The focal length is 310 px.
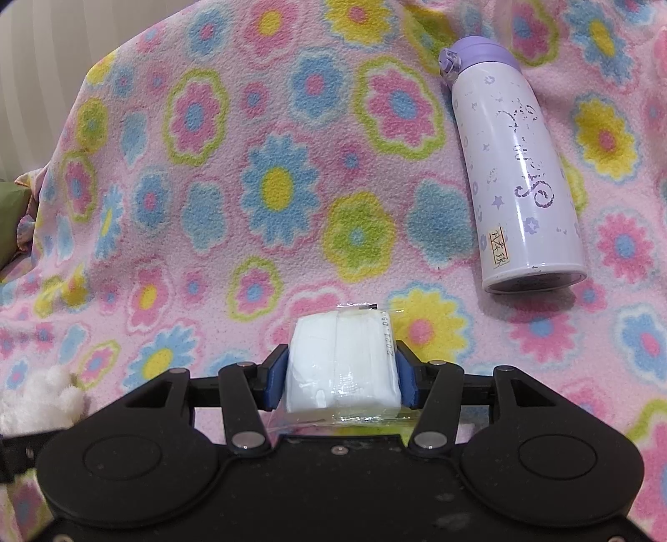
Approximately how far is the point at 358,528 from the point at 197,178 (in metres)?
0.25

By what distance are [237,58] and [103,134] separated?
0.17 metres

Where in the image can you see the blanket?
[249,187]

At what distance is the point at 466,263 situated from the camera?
0.635 ft

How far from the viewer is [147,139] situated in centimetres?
22.2

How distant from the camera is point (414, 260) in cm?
20.0

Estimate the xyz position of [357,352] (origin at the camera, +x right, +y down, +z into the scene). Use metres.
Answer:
(0.006, 0.031, 0.121)

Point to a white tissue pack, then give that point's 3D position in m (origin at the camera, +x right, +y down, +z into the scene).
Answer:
(342, 367), at (0.000, 0.035, 0.116)

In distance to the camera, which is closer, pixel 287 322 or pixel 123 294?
pixel 287 322

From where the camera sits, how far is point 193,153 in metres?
0.22

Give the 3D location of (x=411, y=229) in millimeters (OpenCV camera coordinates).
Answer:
(45, -30, 199)

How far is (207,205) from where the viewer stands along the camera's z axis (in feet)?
0.74

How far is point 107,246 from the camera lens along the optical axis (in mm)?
241

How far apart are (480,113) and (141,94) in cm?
28.6

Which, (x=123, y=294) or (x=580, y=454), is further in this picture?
(x=123, y=294)

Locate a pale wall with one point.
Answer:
(37, 54)

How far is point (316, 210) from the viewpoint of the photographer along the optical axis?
0.690 feet

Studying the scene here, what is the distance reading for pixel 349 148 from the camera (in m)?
0.20

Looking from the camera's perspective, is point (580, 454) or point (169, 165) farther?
point (169, 165)

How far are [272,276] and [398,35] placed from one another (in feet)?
0.69
